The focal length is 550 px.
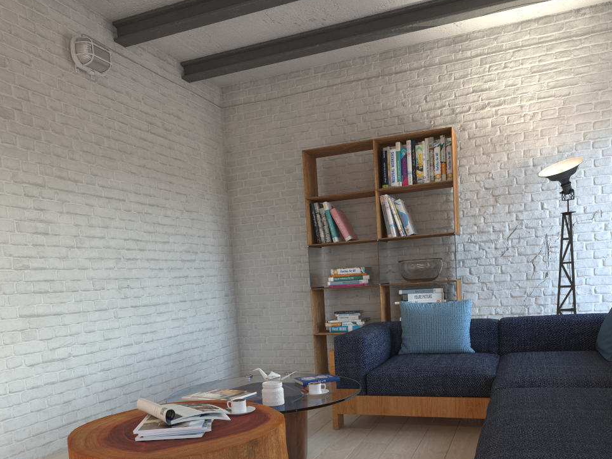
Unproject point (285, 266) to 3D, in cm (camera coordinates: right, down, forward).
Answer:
(-21, 38, 567)

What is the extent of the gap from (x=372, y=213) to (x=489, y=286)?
1.28m

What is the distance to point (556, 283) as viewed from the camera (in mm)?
4747

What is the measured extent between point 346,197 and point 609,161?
7.14 ft

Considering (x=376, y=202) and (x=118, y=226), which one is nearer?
(x=118, y=226)

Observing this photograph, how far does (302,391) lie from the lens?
2808 millimetres

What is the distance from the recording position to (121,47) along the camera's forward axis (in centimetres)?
459

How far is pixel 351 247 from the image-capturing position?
543cm

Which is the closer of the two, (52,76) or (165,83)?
(52,76)

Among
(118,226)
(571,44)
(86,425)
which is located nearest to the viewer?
(86,425)

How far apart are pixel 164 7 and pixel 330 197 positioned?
1.98 metres

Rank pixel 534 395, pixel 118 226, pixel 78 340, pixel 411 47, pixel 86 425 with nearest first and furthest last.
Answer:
1. pixel 86 425
2. pixel 534 395
3. pixel 78 340
4. pixel 118 226
5. pixel 411 47

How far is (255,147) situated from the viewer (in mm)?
5866

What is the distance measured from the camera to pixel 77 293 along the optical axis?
12.3ft

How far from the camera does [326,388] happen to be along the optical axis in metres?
2.92

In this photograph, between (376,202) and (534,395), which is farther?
(376,202)

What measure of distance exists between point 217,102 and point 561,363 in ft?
13.7

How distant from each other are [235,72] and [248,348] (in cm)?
267

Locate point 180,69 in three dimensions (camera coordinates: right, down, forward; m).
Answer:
(-1.14, -1.42, 5.36)

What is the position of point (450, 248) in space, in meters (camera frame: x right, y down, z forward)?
(1.31, 0.18, 5.09)

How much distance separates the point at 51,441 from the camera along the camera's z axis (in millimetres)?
3340

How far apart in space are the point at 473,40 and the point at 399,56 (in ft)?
2.10

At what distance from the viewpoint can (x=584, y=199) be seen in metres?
4.73
